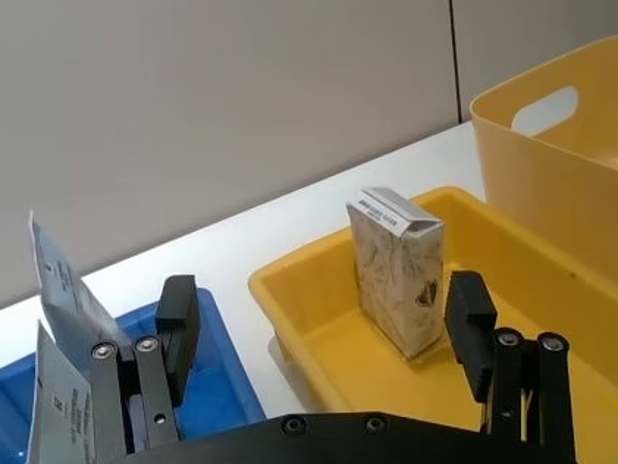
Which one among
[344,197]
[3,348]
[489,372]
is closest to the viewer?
[489,372]

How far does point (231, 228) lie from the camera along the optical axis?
599 mm

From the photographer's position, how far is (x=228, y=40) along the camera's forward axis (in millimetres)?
541

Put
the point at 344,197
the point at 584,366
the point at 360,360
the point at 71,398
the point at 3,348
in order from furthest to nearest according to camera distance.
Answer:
the point at 344,197
the point at 3,348
the point at 360,360
the point at 584,366
the point at 71,398

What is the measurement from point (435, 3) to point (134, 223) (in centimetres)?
40.2

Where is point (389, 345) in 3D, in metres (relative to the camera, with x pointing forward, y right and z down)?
(0.441, 0.061, 0.086)

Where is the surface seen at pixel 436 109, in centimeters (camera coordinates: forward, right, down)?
(71.0, 15.7, -15.1)

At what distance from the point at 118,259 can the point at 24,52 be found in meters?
0.216

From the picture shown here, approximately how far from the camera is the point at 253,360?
0.451 metres

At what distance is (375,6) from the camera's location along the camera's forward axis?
59.8 centimetres

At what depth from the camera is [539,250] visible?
0.380 meters

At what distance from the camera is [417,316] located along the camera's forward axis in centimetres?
40.2

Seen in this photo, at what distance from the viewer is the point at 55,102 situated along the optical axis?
0.494m

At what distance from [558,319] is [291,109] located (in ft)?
1.130

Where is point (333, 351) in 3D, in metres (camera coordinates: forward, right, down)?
(0.440, 0.019, 0.091)

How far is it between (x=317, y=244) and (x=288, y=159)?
216 millimetres

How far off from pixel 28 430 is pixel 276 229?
28.1cm

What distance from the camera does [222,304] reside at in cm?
50.4

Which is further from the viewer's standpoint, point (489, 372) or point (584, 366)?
point (584, 366)

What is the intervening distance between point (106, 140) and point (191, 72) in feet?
0.331

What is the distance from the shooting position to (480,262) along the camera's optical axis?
0.446 meters

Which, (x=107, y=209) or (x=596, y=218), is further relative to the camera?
(x=107, y=209)

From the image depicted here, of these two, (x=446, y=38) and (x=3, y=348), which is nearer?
(x=3, y=348)
